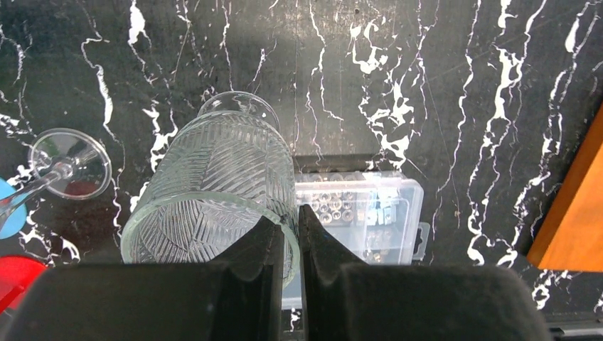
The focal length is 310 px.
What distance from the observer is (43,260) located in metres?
0.315

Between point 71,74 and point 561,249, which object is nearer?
point 71,74

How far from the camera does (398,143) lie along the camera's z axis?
0.295 meters

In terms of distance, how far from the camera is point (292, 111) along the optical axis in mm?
275

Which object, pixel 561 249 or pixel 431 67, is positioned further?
pixel 561 249

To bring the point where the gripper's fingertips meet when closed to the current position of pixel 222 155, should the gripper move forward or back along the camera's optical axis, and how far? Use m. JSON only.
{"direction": "back", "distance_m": 0.025}

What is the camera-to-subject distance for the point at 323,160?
29.6 cm

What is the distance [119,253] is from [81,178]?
8.9 centimetres

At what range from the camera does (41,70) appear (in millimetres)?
246

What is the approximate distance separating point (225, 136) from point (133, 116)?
0.570ft

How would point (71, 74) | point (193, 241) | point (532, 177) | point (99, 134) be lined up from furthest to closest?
point (532, 177) → point (99, 134) → point (71, 74) → point (193, 241)

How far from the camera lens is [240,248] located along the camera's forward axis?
0.294ft

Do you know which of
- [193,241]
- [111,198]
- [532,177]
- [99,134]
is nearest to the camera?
[193,241]

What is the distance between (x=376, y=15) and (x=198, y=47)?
0.147 metres

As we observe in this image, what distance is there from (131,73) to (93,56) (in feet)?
0.099

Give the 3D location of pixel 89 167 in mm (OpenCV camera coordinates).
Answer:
(-189, -6, 278)

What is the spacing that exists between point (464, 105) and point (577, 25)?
110 millimetres

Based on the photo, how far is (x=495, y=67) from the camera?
0.896ft

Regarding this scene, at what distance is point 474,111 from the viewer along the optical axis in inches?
11.34

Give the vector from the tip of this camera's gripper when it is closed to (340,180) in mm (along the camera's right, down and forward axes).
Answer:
(43, -11, 133)

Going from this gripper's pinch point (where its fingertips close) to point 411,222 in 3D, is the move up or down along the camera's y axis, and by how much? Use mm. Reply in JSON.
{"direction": "down", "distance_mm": 27}

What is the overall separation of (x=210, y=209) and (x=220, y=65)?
14.8 cm

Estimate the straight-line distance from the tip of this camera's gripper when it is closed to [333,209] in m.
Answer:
0.129

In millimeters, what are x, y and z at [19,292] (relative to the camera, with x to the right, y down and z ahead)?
(-285, 123, 313)

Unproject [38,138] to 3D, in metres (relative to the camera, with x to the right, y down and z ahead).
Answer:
(-0.224, -0.031, 0.264)

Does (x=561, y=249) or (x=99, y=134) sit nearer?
(x=99, y=134)

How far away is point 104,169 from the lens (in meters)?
0.281
